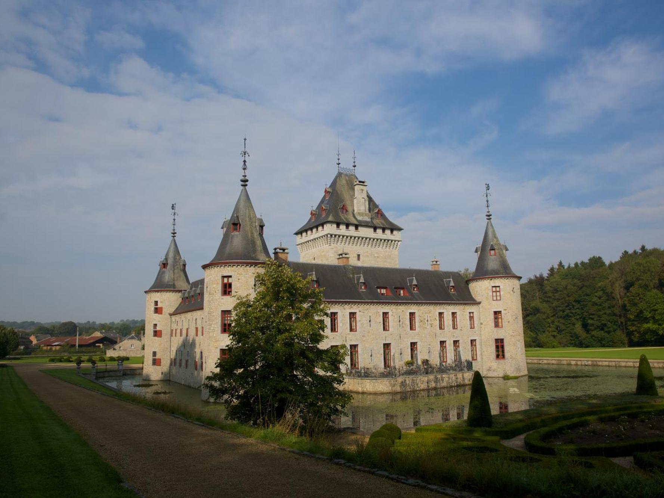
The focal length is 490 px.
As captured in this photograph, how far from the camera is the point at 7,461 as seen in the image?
10.1 m

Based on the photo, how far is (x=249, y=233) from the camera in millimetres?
30633

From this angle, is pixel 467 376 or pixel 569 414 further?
pixel 467 376

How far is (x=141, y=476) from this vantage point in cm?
943

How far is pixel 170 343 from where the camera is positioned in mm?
43479

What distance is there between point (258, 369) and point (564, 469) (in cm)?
1041

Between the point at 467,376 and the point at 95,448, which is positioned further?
the point at 467,376

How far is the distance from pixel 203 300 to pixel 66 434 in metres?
22.4

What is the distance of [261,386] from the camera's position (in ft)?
51.4

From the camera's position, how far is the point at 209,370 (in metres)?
29.6

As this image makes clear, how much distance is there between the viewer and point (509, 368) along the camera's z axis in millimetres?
37706

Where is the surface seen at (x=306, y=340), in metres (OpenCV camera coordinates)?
(-0.88, 3.14, 16.82)

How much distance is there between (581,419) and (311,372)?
973 cm

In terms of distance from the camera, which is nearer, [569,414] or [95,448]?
[95,448]

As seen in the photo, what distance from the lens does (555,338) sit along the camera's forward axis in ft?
244

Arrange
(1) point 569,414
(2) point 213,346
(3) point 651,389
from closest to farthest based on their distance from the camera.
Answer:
(1) point 569,414
(3) point 651,389
(2) point 213,346

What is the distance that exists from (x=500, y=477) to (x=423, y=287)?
103ft

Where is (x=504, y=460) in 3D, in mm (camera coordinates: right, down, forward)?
(3393, 4165, 9552)

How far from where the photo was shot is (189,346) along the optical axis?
3708cm

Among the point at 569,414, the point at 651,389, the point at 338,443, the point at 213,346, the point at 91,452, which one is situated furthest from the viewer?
the point at 213,346

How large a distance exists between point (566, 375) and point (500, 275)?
9.06 meters

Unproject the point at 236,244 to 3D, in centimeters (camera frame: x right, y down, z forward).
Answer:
(-583, -27, 3018)

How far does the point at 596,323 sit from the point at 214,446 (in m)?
71.1
